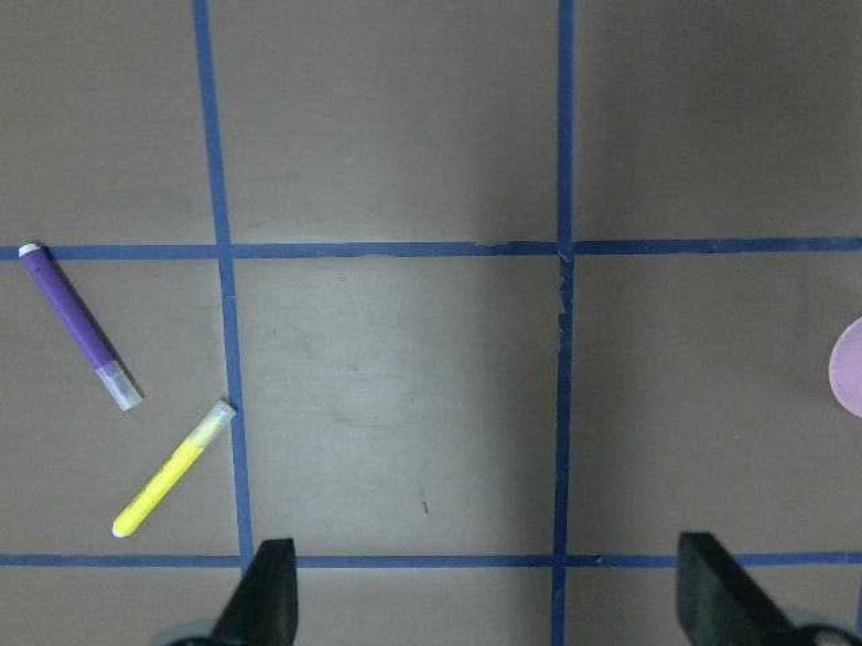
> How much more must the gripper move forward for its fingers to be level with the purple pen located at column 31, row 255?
277 mm.
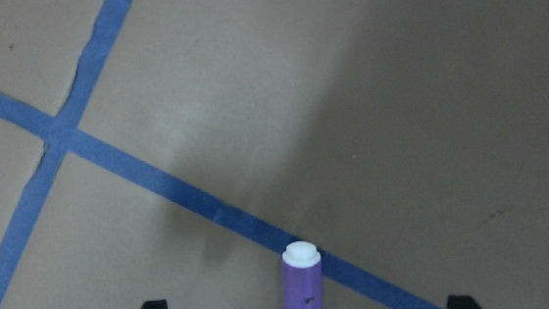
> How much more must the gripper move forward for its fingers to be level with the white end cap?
22 mm.
